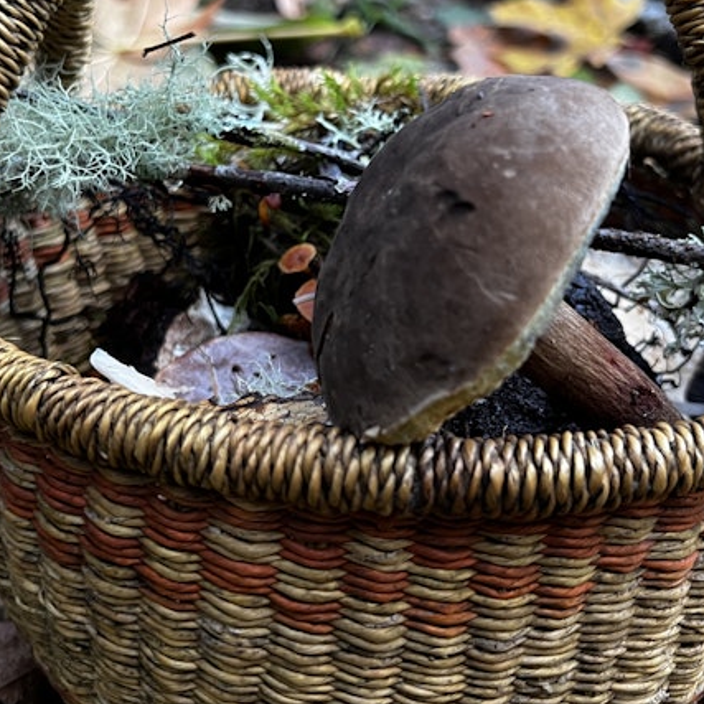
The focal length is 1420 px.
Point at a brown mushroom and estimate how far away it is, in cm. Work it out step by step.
Pixel: (475, 264)
Edges: (383, 439), (571, 83)
Size in the image = √((571 - 383)² + (439 - 83)²) = 403 px
True size ≈ 9.1 cm
Distance from the camera = focal length × true size / size in the image = 1420 × 9.1 / 403 = 32.1 cm
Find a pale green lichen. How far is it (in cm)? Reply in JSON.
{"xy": [104, 139], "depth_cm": 44.4}
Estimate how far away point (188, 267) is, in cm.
47.2
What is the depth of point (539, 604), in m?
0.337
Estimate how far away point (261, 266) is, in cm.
46.0
